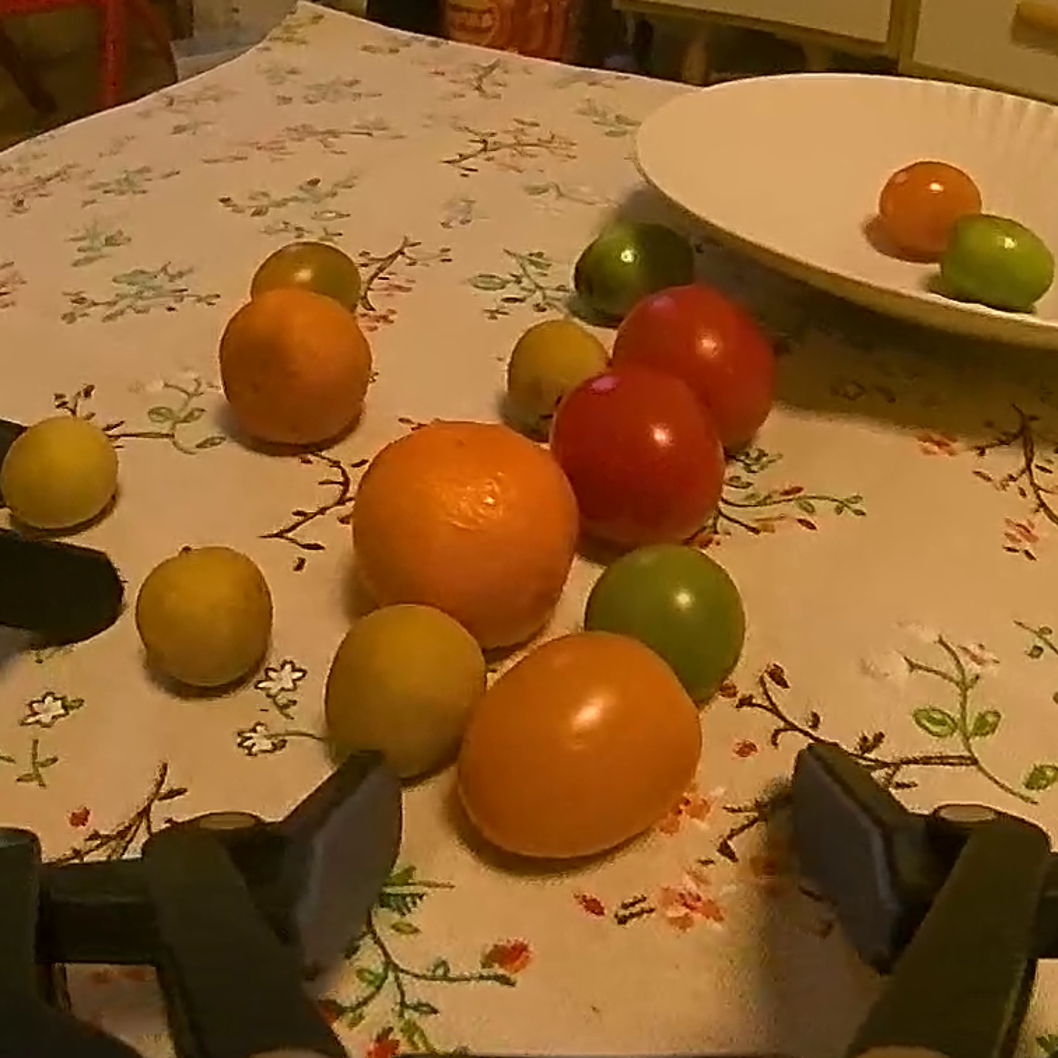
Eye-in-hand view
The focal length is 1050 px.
Scanning the photo from top to bottom, do you reach the orange tomato @ (x=578, y=745) after the yellow-green fruit @ (x=60, y=472)?
Answer: yes
Looking through the camera, which side of the yellow-green fruit @ (x=60, y=472) does the orange tomato @ (x=578, y=745) not sit on, right or left?
Answer: left
A vertical line starts at the photo's centre and slides sideways. To cross the yellow-green fruit @ (x=60, y=472) before reaching a side edge, which way should it slide, right or left?
Answer: left
